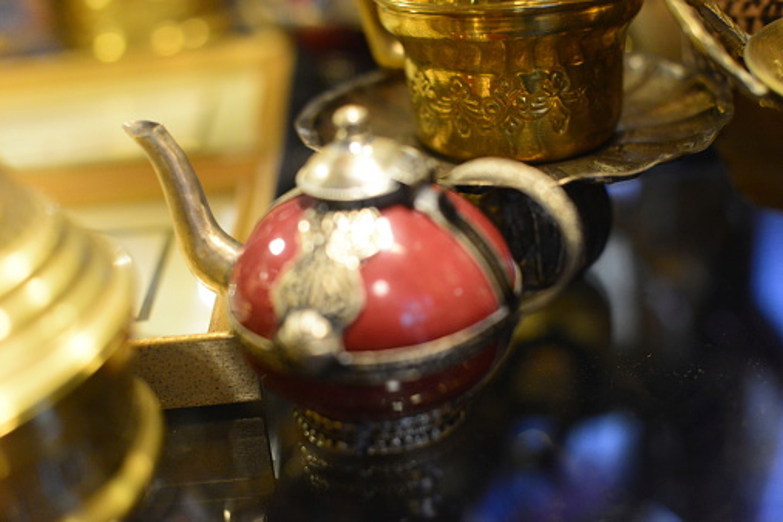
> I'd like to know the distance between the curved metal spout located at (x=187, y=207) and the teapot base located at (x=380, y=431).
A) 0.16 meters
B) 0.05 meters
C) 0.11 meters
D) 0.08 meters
D
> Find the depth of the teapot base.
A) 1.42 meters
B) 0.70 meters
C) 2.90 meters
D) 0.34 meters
D
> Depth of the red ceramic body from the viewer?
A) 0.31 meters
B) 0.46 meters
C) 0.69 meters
A
